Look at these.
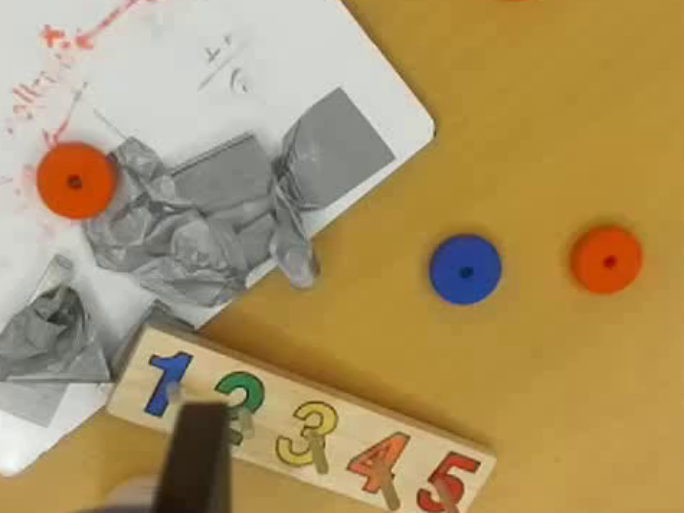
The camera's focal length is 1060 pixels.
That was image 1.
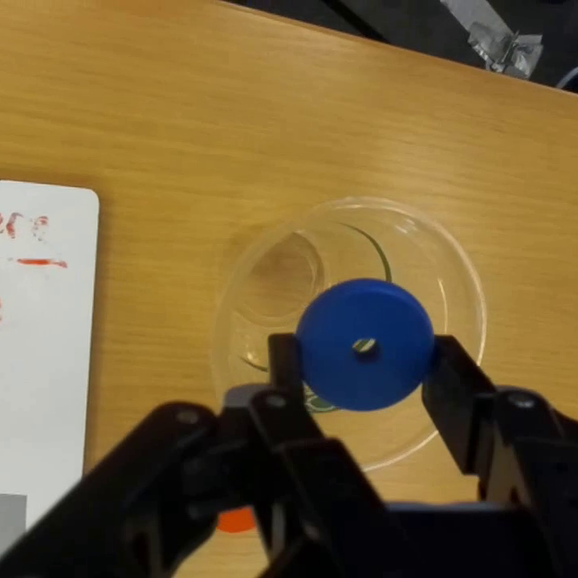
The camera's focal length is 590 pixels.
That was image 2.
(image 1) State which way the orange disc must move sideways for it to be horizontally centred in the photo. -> right
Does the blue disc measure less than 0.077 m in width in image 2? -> yep
